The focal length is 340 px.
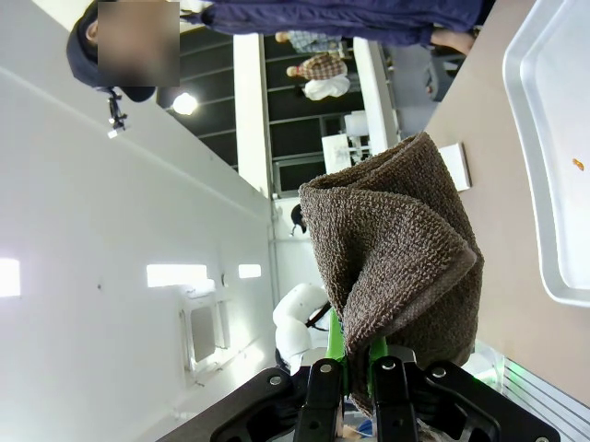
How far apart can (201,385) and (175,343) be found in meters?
0.590

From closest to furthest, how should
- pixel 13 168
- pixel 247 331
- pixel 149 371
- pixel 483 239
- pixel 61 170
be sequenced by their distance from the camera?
pixel 483 239 < pixel 13 168 < pixel 61 170 < pixel 149 371 < pixel 247 331

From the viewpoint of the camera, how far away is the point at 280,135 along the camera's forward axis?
6.733m

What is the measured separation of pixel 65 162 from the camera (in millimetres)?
1710

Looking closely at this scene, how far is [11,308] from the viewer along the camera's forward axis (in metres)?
1.198

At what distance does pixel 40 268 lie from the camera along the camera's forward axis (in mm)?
1442

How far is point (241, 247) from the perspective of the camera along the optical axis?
468.2 cm

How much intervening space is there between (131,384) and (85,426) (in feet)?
1.786

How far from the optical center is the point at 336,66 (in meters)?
4.840

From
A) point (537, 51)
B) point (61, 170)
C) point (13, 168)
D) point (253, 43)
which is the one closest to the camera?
point (537, 51)

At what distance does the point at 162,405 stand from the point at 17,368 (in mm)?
1378

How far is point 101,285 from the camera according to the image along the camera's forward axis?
1928mm

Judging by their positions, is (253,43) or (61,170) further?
(253,43)

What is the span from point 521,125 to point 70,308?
2.103 m

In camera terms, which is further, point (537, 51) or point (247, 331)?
point (247, 331)

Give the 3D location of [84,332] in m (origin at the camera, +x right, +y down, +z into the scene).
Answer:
(-1.227, 0.607, 1.684)

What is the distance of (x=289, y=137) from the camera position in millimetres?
6714

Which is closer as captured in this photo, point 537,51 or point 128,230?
point 537,51

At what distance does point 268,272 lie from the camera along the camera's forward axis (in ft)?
19.100

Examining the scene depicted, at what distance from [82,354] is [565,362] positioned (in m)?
2.138

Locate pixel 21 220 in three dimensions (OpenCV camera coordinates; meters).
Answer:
(-1.391, -0.055, 1.349)

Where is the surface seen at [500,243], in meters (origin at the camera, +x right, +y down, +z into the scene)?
(0.391, 0.023, 0.544)

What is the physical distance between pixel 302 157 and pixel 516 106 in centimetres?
648.5
